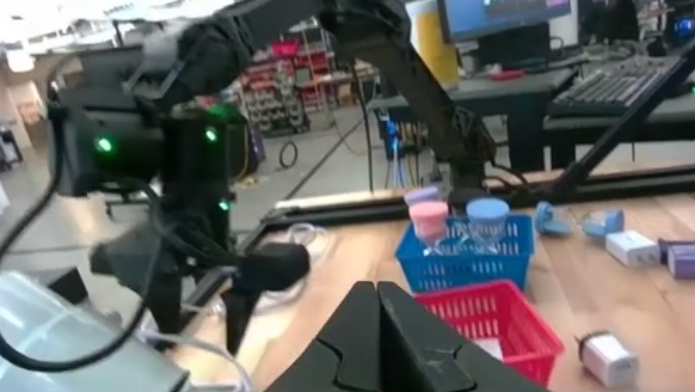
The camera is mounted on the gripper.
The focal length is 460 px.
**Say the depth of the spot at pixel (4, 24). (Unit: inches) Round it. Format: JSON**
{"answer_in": 179}

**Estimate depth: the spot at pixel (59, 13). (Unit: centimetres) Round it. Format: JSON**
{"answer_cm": 472}

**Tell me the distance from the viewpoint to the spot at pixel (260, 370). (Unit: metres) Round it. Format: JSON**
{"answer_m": 0.45}

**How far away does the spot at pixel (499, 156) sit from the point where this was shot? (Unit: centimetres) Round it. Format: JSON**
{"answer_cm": 105}

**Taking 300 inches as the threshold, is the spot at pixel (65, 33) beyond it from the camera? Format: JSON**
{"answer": false}

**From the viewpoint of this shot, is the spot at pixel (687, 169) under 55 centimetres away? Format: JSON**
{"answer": false}

